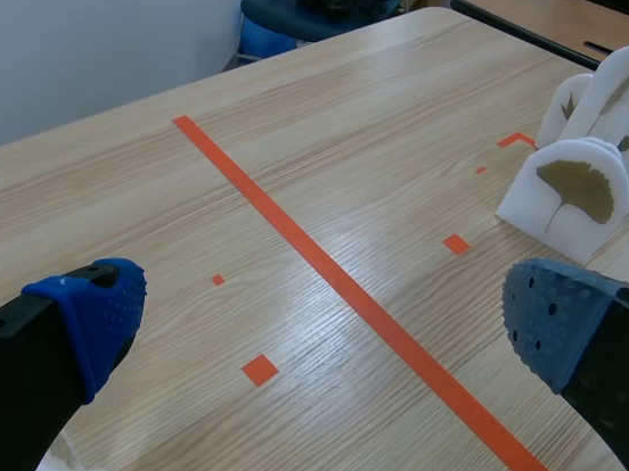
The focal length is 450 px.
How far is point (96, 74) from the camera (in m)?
1.294
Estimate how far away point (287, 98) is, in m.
0.566
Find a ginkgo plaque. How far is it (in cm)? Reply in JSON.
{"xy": [577, 190], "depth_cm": 37.0}
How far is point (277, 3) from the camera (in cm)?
149.8
